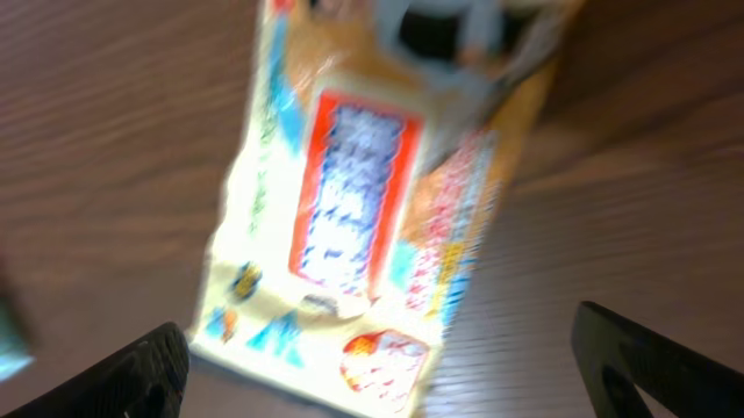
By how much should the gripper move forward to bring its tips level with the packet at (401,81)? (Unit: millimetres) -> ~72 mm.
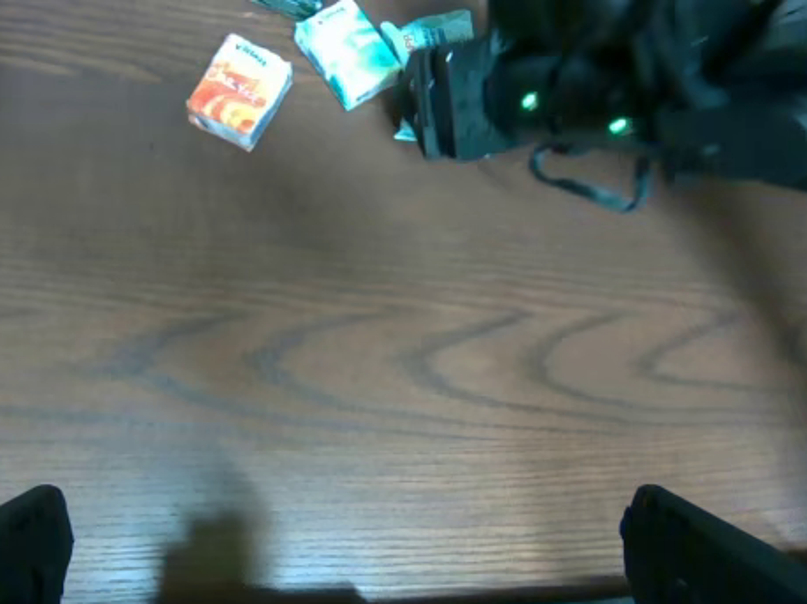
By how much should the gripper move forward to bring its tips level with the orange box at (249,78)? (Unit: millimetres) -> ~385 mm.
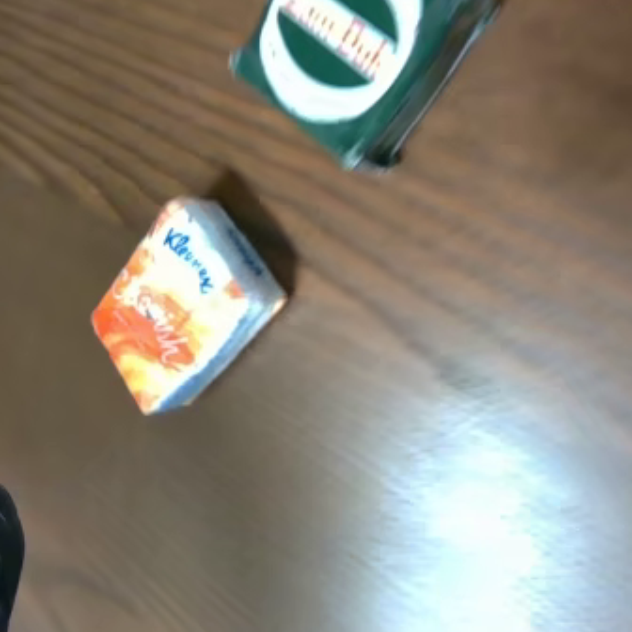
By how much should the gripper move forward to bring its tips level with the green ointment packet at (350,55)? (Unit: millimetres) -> ~127 mm.
